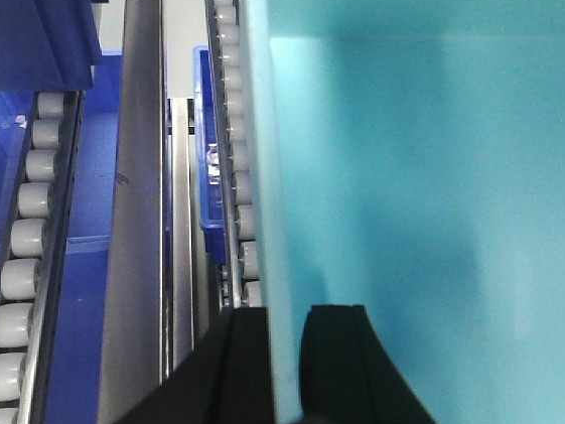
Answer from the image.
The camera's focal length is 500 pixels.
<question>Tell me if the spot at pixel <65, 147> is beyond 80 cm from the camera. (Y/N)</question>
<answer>N</answer>
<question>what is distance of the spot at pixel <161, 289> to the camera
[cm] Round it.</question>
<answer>roughly 35 cm</answer>
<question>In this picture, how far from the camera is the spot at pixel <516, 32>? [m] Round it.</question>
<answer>roughly 0.22 m</answer>
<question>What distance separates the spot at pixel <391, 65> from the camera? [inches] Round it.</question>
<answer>roughly 8 in</answer>
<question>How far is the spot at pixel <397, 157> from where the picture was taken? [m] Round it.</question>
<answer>roughly 0.20 m</answer>
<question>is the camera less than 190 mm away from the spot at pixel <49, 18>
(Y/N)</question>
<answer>N</answer>
